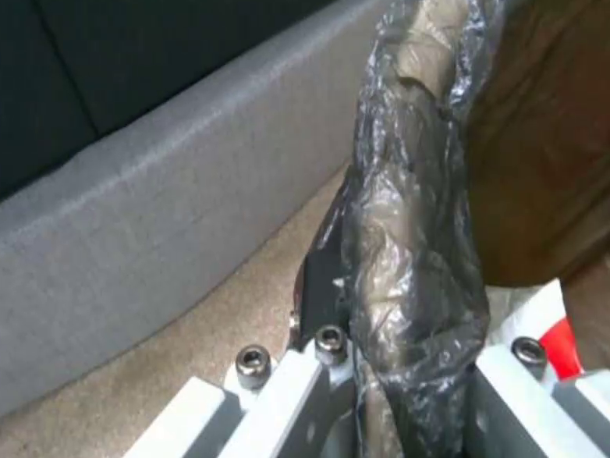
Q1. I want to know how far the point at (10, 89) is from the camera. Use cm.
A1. 28.1 cm

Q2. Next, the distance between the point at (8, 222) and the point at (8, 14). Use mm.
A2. 118 mm

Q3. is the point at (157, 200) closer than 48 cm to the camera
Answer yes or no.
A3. yes

